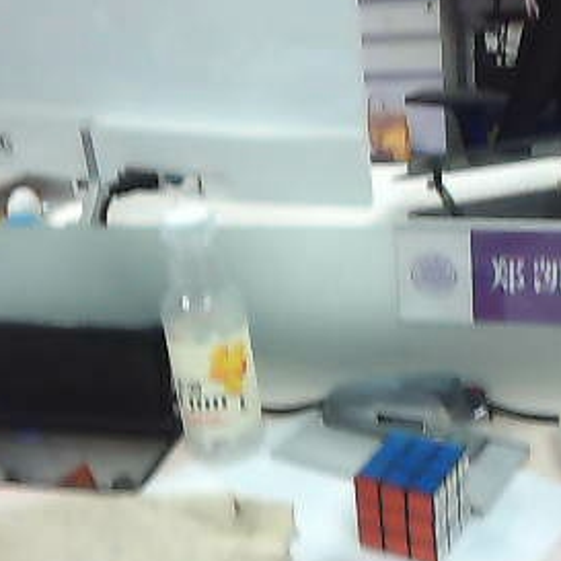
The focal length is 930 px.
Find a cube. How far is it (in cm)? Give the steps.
Pixel: (409, 488)
Edges: (395, 553), (427, 438)
Size in the image = sqrt((427 - 395)^2 + (553 - 438)^2) = 119 px
True size ≈ 7.8 cm
Distance from the camera = focal length * true size / size in the image = 930 * 7.8 / 119 = 61.0 cm
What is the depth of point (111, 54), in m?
0.941
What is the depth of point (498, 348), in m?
0.757
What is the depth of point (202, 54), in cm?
89.4
